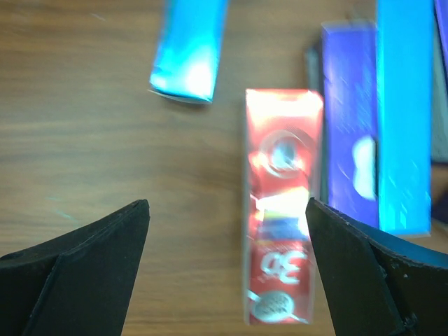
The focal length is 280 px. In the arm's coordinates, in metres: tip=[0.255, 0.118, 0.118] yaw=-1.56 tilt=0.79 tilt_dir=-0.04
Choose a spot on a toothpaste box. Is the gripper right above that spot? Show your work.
Toothpaste box: at (283, 118)
Spot straight below the gripper: (222, 181)
Offset right in the picture ≈ 0.046 m
Offset up in the picture ≈ 0.054 m
Picture right, in the arm's axes = (cos(yaw), sin(yaw)) = (cos(-1.56), sin(-1.56)) = (0.011, -1.000)
Picture up, in the arm's axes = (-sin(yaw), cos(yaw)) = (1.000, 0.011)
Move = offset right · picture right + offset up · picture up = 0.046 · (0.011, -1.000) + 0.054 · (1.000, 0.011) = (0.055, -0.045) m
New position = tip + move = (0.255, 0.118) + (0.055, -0.045) = (0.310, 0.073) m
Distance to move = √(0.055² + (-0.045)²) = 0.071 m
Lined up (within 0.02 m)? 0.071 ≥ 0.02, so no
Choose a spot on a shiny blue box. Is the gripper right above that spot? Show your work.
Shiny blue box: at (184, 73)
Spot straight below the gripper: (222, 181)
Offset right in the picture ≈ -0.028 m
Offset up in the picture ≈ 0.083 m
Picture right, in the arm's axes = (cos(yaw), sin(yaw)) = (cos(-1.56), sin(-1.56)) = (0.011, -1.000)
Picture up, in the arm's axes = (-sin(yaw), cos(yaw)) = (1.000, 0.011)
Move = offset right · picture right + offset up · picture up = -0.028 · (0.011, -1.000) + 0.083 · (1.000, 0.011) = (0.083, 0.029) m
New position = tip + move = (0.255, 0.118) + (0.083, 0.029) = (0.338, 0.147) m
Distance to move = √(0.083² + 0.029²) = 0.088 m
Lined up (within 0.02 m)? 0.088 ≥ 0.02, so no
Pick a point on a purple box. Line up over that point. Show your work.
Purple box: at (348, 43)
Spot straight below the gripper: (222, 181)
Offset right in the picture ≈ 0.091 m
Offset up in the picture ≈ 0.107 m
Picture right, in the arm's axes = (cos(yaw), sin(yaw)) = (cos(-1.56), sin(-1.56)) = (0.011, -1.000)
Picture up, in the arm's axes = (-sin(yaw), cos(yaw)) = (1.000, 0.011)
Move = offset right · picture right + offset up · picture up = 0.091 · (0.011, -1.000) + 0.107 · (1.000, 0.011) = (0.108, -0.090) m
New position = tip + move = (0.255, 0.118) + (0.108, -0.090) = (0.363, 0.028) m
Distance to move = √(0.108² + (-0.090)²) = 0.141 m
Lined up already (within 0.02 m)? 0.141 ≥ 0.02, so no
